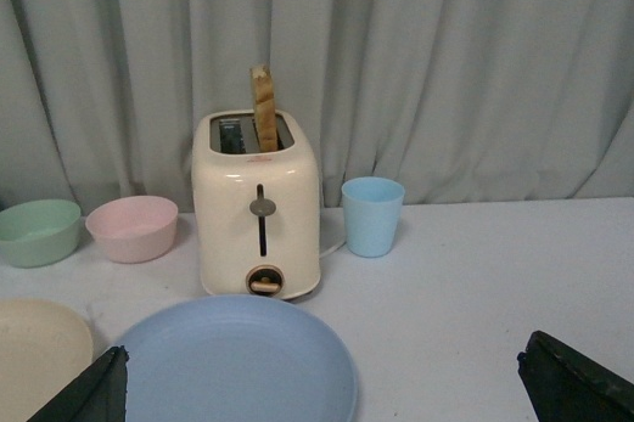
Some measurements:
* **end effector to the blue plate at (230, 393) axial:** 22.6 cm.
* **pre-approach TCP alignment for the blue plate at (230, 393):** 4.0 cm left, 26.1 cm down.
